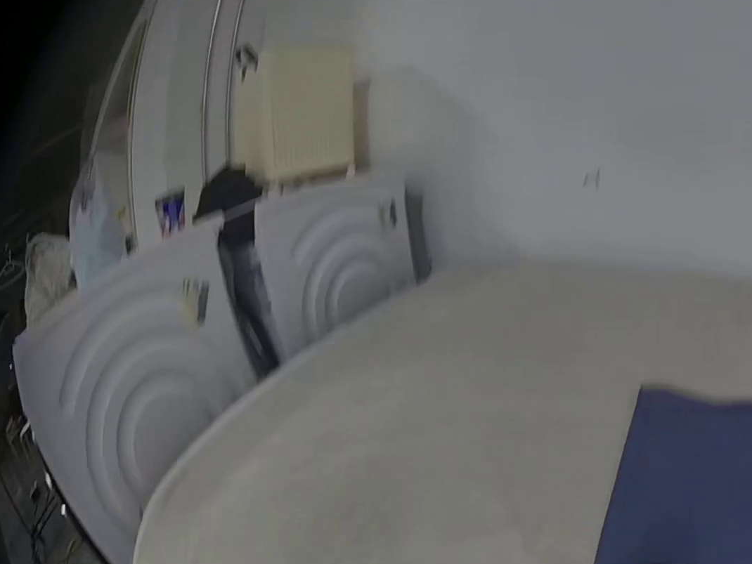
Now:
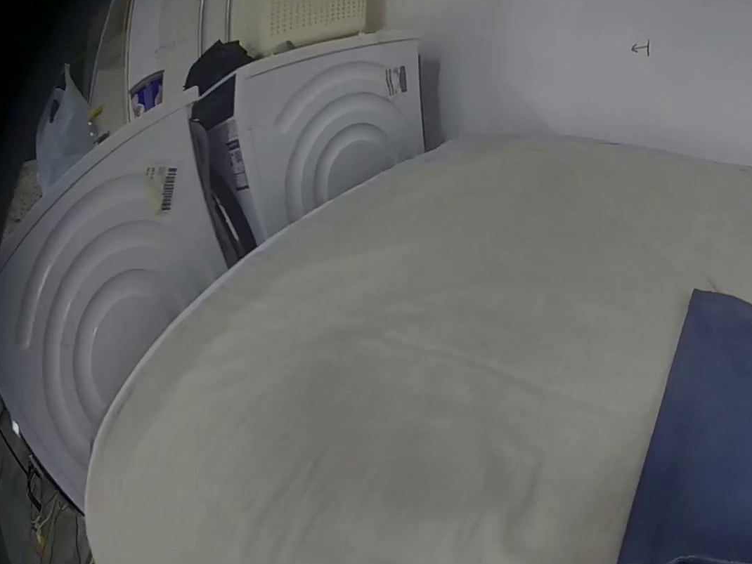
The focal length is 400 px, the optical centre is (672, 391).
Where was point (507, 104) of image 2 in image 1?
[483, 233]
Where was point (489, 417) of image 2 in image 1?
[506, 486]
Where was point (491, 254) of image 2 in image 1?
[491, 374]
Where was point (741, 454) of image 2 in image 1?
[676, 495]
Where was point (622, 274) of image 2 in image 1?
[589, 383]
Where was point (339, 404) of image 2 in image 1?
[395, 485]
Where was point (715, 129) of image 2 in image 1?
[661, 242]
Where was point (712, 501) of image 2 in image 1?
[657, 524]
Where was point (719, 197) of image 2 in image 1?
[664, 308]
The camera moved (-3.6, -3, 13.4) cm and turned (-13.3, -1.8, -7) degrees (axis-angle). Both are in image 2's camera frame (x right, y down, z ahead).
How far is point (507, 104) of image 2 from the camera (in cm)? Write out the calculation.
In image 1: (483, 233)
Lens distortion: too large to triangulate
Estimated depth ≈ 85.9 cm
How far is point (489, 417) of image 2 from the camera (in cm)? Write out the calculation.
In image 1: (506, 486)
Lens distortion: too large to triangulate
Estimated depth ≈ 24.8 cm
